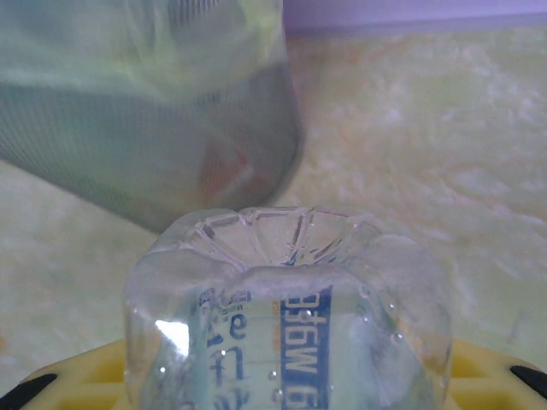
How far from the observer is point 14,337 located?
34.2 cm

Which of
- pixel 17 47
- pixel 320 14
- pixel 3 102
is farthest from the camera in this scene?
pixel 320 14

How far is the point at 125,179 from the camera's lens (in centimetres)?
21.5

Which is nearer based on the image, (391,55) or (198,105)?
(198,105)

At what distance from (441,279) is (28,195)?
0.489m

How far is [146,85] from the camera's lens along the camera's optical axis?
150 mm

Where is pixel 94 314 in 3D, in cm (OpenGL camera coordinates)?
(-18.1, -10.9, -32.9)

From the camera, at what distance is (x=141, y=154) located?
0.629 feet

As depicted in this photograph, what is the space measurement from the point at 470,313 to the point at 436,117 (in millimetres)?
183

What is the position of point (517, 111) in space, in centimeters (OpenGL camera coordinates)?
(22.0, 8.6, -30.0)

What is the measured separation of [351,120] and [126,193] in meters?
0.230

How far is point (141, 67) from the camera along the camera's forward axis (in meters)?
0.139

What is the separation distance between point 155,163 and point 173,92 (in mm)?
56

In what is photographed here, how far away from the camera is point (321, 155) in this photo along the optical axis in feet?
1.104

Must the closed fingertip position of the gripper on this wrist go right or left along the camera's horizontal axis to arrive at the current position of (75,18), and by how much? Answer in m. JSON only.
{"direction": "left", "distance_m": 0.067}

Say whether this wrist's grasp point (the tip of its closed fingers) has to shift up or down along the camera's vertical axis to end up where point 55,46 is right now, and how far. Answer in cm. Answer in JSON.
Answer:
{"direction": "up", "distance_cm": 9.1}

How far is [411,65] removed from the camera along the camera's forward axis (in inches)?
13.95

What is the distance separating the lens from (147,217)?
288 millimetres

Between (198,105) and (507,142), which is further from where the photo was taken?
(507,142)

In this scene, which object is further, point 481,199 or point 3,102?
point 481,199

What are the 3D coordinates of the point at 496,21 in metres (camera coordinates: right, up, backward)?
(0.234, 0.196, -0.350)

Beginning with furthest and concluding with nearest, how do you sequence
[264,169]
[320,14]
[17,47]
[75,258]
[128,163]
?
[320,14] > [75,258] > [264,169] > [128,163] > [17,47]

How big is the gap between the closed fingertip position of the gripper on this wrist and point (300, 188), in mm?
240

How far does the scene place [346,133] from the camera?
1.114 ft

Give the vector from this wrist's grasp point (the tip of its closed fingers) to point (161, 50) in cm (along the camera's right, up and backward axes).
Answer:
(-4.9, 10.0, -4.3)

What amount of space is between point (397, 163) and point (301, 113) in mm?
119

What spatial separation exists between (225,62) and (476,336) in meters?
0.247
